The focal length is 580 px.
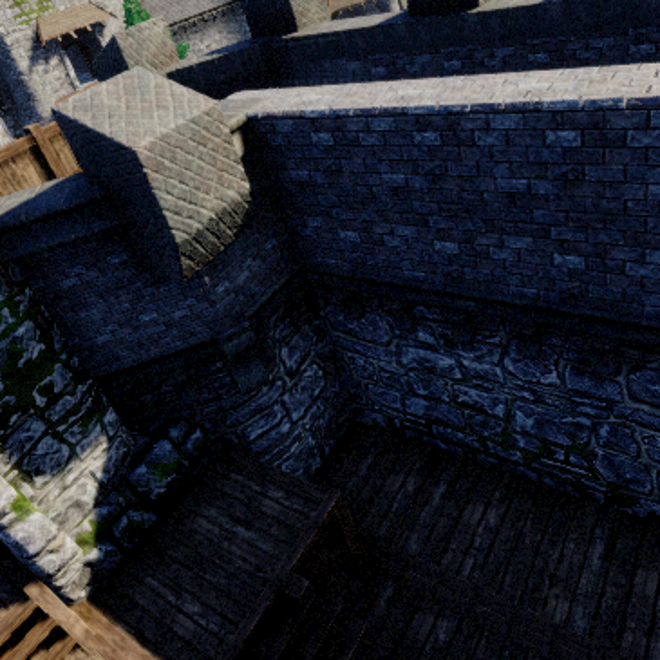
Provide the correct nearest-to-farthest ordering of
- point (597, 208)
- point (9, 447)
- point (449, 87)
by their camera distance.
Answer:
1. point (597, 208)
2. point (449, 87)
3. point (9, 447)

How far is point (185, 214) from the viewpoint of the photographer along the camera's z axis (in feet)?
21.7

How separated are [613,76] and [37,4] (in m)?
41.5

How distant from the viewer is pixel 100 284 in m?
7.53

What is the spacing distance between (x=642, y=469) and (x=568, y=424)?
3.78 feet

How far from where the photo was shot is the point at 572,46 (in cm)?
848

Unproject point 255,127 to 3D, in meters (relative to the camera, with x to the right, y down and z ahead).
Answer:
(-1.03, -2.85, 7.76)

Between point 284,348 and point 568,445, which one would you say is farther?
point 284,348

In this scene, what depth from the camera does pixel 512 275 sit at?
7.03 metres

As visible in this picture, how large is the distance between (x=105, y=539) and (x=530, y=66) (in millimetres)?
9735

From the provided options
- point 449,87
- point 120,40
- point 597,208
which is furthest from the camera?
point 120,40

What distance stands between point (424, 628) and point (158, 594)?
3.87 metres

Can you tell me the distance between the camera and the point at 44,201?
6863 mm

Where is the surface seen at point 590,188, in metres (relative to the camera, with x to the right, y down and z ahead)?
(2.66, -1.46, 5.74)

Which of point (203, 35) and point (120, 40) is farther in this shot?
point (203, 35)

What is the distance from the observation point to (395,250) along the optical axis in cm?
785

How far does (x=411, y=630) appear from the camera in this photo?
30.0 ft

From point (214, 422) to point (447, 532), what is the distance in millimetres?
4297

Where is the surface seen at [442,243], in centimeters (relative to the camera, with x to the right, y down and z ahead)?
(144, -115, 730)

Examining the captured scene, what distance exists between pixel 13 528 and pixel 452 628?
6.17 m

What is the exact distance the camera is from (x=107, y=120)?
6.19m

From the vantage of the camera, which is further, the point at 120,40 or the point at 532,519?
the point at 120,40

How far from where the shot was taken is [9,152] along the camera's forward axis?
952 cm
